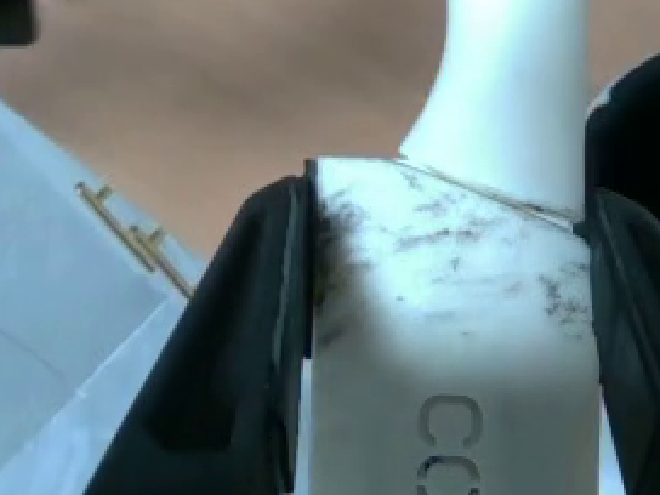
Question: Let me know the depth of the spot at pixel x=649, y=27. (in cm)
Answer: I'd say 57.6 cm.

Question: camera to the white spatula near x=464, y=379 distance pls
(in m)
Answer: 0.121 m, roughly.

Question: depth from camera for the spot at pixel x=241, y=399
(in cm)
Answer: About 8.9 cm.

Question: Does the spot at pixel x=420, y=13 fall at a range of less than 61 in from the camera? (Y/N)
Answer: Y.

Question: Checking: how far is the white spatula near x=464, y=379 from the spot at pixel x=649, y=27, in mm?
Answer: My estimate is 538 mm.

